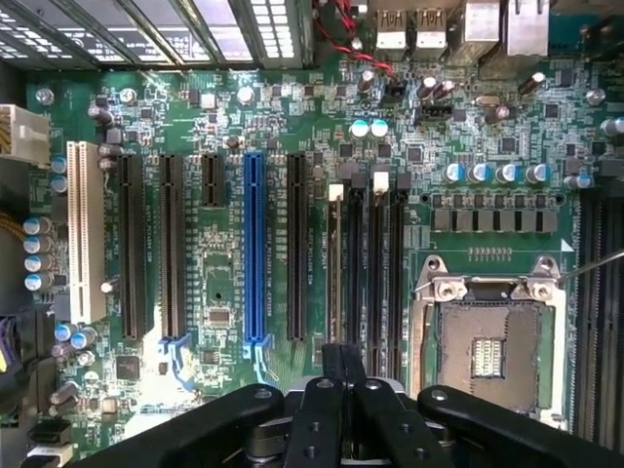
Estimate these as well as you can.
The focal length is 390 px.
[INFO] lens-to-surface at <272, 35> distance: 15.4 cm.
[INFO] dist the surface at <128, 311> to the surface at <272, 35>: 14.2 cm.
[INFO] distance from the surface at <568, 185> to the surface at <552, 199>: 1.0 cm.
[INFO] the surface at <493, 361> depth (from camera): 19.0 cm.
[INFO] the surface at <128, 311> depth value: 18.6 cm.
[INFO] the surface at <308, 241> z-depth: 19.1 cm.
